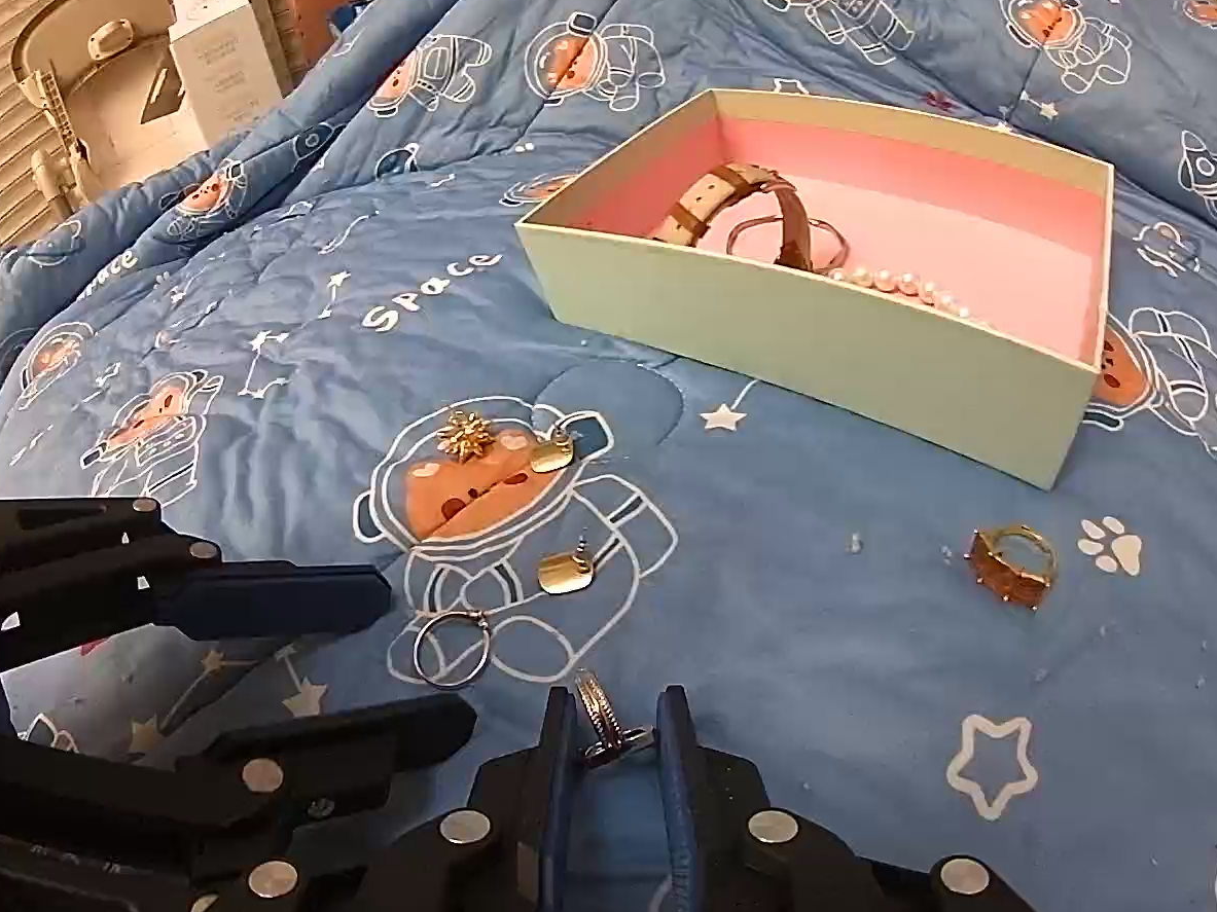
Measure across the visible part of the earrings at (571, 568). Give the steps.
Physical size ≈ 1.6 cm
Endpoints: (539, 585), (596, 556)
Size in pixels = √((596 - 539)² + (585 - 556)²) = 64 px
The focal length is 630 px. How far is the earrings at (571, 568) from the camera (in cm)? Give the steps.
Distance from the camera = focal length · physical size / size in pixels = 630 · 1.6 / 64 = 15.8 cm
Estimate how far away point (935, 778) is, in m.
0.108
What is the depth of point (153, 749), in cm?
13.0
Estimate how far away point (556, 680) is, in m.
0.136
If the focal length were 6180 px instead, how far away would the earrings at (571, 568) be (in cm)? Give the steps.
Distance from the camera = focal length · physical size / size in pixels = 6180 · 1.6 / 64 = 154.5 cm
